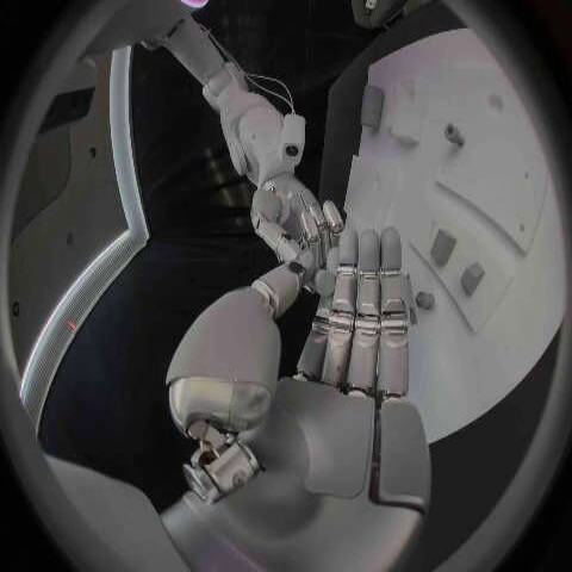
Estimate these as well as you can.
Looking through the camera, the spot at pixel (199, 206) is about 1.36 meters away.
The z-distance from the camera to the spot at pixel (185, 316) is 0.90 meters.
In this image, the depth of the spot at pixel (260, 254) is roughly 1.39 meters.
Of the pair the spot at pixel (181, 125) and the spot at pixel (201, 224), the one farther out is the spot at pixel (201, 224).
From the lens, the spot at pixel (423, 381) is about 0.13 meters away.
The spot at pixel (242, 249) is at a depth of 1.42 meters.
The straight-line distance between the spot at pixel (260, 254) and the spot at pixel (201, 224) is 0.70 meters.
